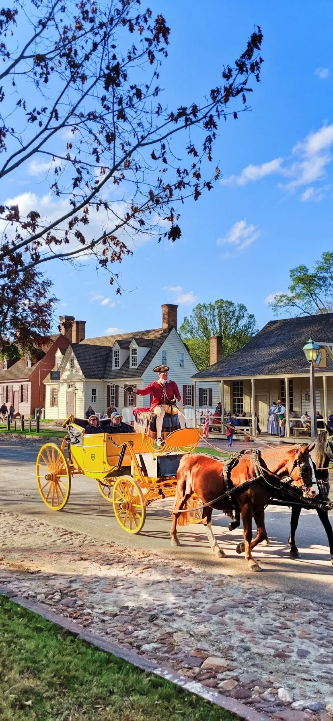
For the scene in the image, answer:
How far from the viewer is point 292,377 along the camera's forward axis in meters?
27.3

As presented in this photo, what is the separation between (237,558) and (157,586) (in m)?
1.57

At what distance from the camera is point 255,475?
6.69 meters

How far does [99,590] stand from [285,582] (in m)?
2.12

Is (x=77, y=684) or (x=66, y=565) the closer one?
(x=77, y=684)

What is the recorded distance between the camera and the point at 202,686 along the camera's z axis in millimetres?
3773

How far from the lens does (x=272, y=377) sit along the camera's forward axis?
2714cm

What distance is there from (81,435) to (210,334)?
2096 inches

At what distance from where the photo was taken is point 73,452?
10.4 m

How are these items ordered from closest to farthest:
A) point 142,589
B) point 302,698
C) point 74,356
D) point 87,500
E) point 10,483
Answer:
point 302,698 → point 142,589 → point 87,500 → point 10,483 → point 74,356

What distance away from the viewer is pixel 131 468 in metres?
9.09

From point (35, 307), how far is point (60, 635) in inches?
184

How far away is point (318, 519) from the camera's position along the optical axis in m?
10.0

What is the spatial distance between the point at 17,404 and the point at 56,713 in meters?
52.7

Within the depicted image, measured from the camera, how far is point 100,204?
6766 mm

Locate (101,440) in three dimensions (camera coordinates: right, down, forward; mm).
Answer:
(-1144, 1415, 9414)

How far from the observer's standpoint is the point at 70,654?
414 centimetres

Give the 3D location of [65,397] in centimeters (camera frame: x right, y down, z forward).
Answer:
(-879, 323, 4616)

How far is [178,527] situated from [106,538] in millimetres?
1552

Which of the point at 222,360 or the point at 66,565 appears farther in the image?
the point at 222,360

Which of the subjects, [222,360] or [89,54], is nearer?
[89,54]

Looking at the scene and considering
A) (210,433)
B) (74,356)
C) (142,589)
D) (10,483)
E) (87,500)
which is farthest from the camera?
(74,356)

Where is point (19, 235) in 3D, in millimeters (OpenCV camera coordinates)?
(-1839, -1553, 6625)
